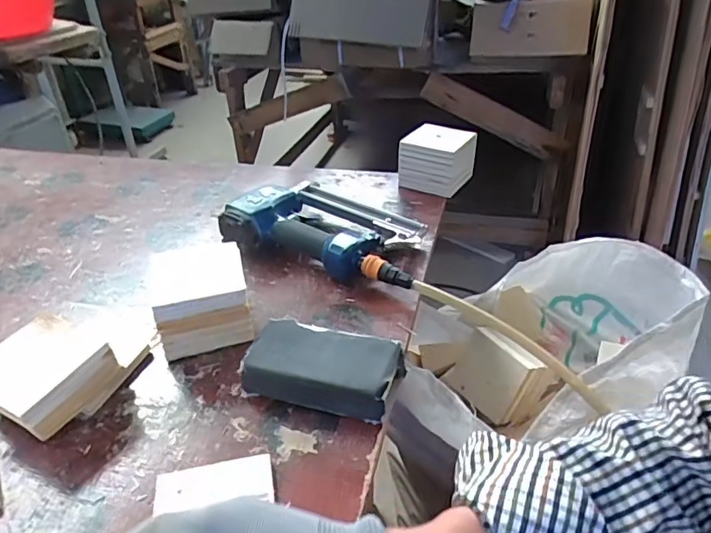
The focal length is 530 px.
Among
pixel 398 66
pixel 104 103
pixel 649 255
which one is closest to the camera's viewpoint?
pixel 649 255

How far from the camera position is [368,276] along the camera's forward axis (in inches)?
24.21

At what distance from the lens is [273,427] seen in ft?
1.537

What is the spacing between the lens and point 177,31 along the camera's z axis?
2.550 meters

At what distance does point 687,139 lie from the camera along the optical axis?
4.580ft

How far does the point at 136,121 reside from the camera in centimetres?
237.3

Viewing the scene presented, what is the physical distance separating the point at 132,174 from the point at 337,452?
0.639 meters

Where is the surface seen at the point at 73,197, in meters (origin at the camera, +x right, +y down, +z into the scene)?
(-0.440, -0.107, 0.831)

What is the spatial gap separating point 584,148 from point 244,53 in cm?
112.2

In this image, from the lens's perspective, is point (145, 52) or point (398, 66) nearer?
point (398, 66)

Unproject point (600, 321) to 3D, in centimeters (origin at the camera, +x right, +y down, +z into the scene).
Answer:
(34.8, 7.9, 75.7)

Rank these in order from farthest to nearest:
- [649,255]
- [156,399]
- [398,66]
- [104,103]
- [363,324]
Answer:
[104,103], [398,66], [649,255], [363,324], [156,399]

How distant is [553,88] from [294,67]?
0.696 metres

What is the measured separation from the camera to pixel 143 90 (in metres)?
2.557

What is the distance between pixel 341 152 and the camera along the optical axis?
2461 millimetres

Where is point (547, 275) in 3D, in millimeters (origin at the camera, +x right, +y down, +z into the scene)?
(282, 13, 784)

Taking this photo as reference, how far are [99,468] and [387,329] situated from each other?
0.294 m

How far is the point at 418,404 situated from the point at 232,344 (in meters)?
0.220

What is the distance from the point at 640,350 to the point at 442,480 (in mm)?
298

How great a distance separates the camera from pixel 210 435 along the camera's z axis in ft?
1.522

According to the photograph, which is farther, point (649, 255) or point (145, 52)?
point (145, 52)

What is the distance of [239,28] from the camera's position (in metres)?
1.361

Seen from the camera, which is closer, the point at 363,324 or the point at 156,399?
the point at 156,399
